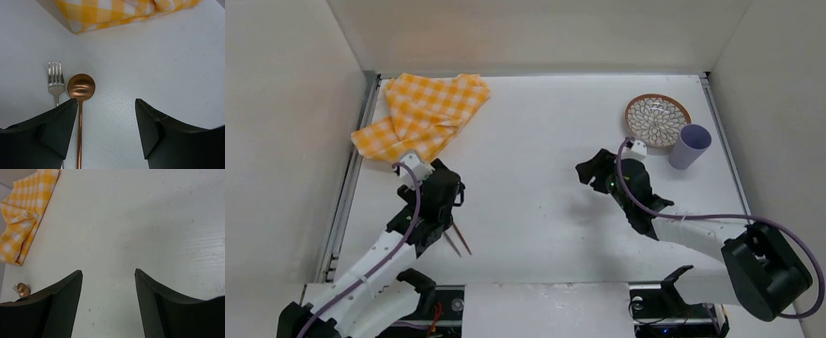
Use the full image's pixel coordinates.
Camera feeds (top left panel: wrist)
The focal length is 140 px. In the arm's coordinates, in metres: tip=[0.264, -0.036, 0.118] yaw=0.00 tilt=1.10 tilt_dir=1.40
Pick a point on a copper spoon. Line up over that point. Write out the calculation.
Copper spoon: at (81, 86)
Spot straight below the gripper: (90, 106)
Error right in the image ≈ -0.021 m
Error up in the image ≈ 0.032 m
Image right, in the arm's axes = (cos(yaw), sin(yaw)) = (cos(0.00), sin(0.00)) = (1.000, 0.000)
Image up, in the arm's axes = (-sin(yaw), cos(yaw)) = (0.000, 1.000)
Move = error right × image right + error up × image up = -0.021 × (1.000, 0.000) + 0.032 × (0.000, 1.000) = (-0.021, 0.032) m
New position = tip + move = (0.264, -0.036) + (-0.021, 0.032) = (0.243, -0.004) m
Distance to move = √((-0.021)² + 0.032²) = 0.038 m
Already lined up (within 0.02 m)? 0.038 ≥ 0.02, so no
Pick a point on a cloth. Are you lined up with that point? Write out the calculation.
Cloth: at (116, 12)
Spot straight below the gripper: (90, 106)
Error right in the image ≈ 0.033 m
Error up in the image ≈ 0.166 m
Image right, in the arm's axes = (cos(yaw), sin(yaw)) = (cos(0.00), sin(0.00)) = (1.000, 0.000)
Image up, in the arm's axes = (-sin(yaw), cos(yaw)) = (0.000, 1.000)
Move = error right × image right + error up × image up = 0.033 × (1.000, 0.000) + 0.166 × (0.000, 1.000) = (0.033, 0.166) m
New position = tip + move = (0.264, -0.036) + (0.033, 0.166) = (0.297, 0.130) m
Distance to move = √(0.033² + 0.166²) = 0.169 m
Lined up (within 0.02 m)? 0.169 ≥ 0.02, so no
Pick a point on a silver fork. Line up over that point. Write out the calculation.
Silver fork: at (55, 79)
Spot straight below the gripper: (90, 106)
Error right in the image ≈ -0.064 m
Error up in the image ≈ 0.046 m
Image right, in the arm's axes = (cos(yaw), sin(yaw)) = (cos(0.00), sin(0.00)) = (1.000, 0.000)
Image up, in the arm's axes = (-sin(yaw), cos(yaw)) = (0.000, 1.000)
Move = error right × image right + error up × image up = -0.064 × (1.000, 0.000) + 0.046 × (0.000, 1.000) = (-0.064, 0.046) m
New position = tip + move = (0.264, -0.036) + (-0.064, 0.046) = (0.200, 0.010) m
Distance to move = √((-0.064)² + 0.046²) = 0.079 m
Already lined up (within 0.02 m)? 0.079 ≥ 0.02, so no
